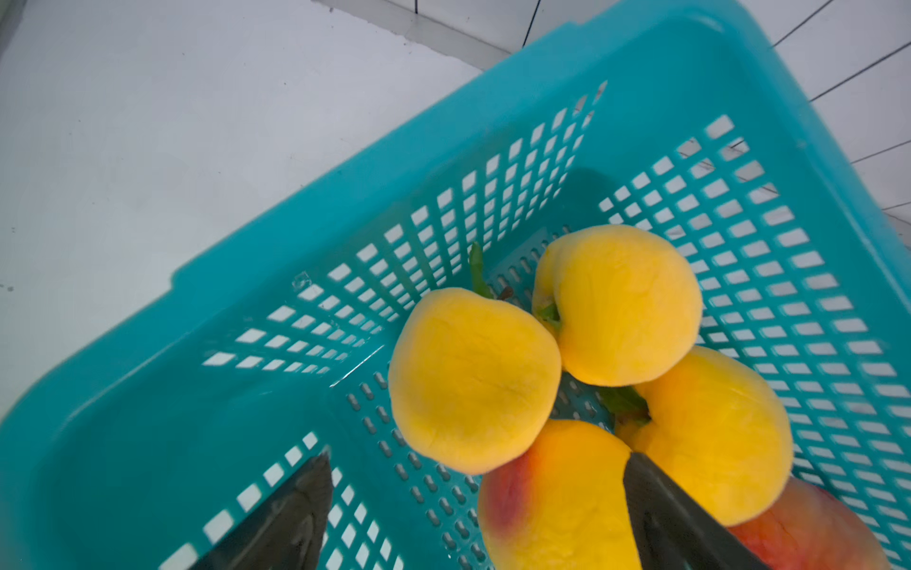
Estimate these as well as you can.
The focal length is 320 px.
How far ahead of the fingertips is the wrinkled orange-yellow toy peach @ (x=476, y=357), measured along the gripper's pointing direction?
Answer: 3.1 cm.
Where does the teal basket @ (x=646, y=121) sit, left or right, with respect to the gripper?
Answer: Should be right.
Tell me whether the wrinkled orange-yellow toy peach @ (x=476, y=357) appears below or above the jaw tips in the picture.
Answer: The wrinkled orange-yellow toy peach @ (x=476, y=357) appears above the jaw tips in the picture.
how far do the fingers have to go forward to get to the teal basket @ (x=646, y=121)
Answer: 9.7 cm from the fingertips.
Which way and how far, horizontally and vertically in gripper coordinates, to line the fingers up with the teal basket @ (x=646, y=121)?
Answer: Go 7.9 cm right and 8.5 cm up.
